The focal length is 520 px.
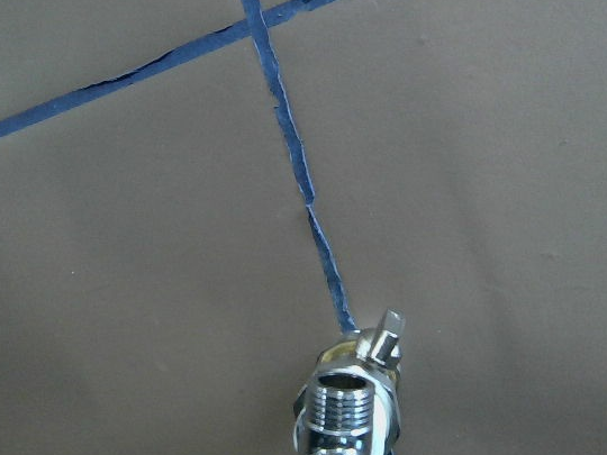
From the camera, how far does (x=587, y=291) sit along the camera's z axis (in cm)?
25.9

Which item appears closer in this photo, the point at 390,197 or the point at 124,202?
the point at 390,197

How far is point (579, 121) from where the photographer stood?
25.5 centimetres

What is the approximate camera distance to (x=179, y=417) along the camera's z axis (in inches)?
12.21

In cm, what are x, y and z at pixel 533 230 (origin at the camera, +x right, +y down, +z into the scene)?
(11.6, 0.2, 26.3)

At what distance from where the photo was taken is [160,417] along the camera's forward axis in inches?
12.31

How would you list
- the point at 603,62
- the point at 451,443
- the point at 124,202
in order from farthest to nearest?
the point at 124,202, the point at 451,443, the point at 603,62

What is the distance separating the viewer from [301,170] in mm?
286

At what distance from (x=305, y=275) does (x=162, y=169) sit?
105 mm

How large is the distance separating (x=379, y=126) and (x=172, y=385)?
19.2 centimetres

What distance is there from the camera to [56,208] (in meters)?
0.320

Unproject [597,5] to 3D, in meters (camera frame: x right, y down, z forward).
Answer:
(0.143, -0.108, 0.251)

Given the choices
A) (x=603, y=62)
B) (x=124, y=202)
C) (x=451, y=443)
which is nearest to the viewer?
(x=603, y=62)

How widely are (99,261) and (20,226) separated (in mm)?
59

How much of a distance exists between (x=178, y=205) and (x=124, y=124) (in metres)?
0.059

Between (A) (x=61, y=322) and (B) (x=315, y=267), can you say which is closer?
(B) (x=315, y=267)

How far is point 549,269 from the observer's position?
26.2 centimetres

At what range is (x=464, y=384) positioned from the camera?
0.274 meters

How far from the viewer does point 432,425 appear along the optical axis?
0.914ft

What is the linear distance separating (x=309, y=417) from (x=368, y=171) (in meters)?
0.145

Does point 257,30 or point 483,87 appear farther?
point 257,30

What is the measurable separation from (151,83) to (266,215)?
0.104m

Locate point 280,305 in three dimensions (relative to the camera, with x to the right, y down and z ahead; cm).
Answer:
(-1.3, 4.4, 29.3)
